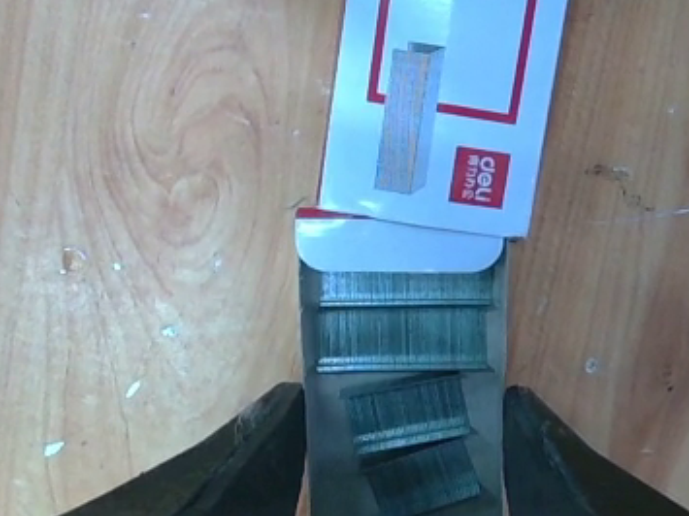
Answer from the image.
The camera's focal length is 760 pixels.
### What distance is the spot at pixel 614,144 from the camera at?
The camera is 5.7 inches from the spot at pixel 614,144.

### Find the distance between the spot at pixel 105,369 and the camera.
I'd estimate 6.2 inches.

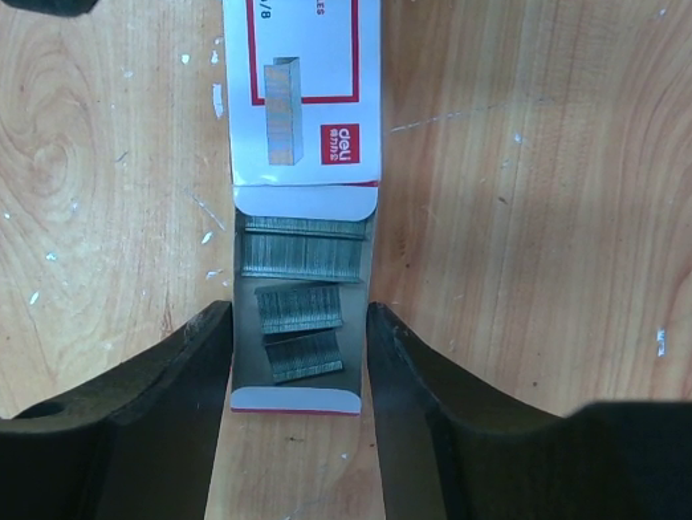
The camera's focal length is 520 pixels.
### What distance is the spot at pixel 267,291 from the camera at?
The camera is 5.7 inches from the spot at pixel 267,291.

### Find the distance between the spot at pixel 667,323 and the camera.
I'd estimate 6.5 inches.

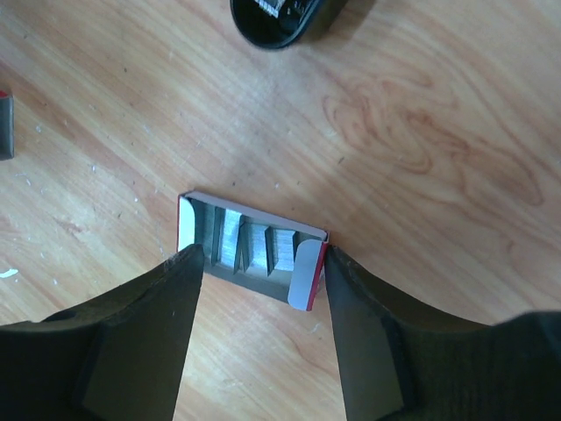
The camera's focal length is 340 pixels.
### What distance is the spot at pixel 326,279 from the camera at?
The camera is 5.8 inches from the spot at pixel 326,279.

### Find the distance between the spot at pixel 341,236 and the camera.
I'd estimate 5.8 inches.

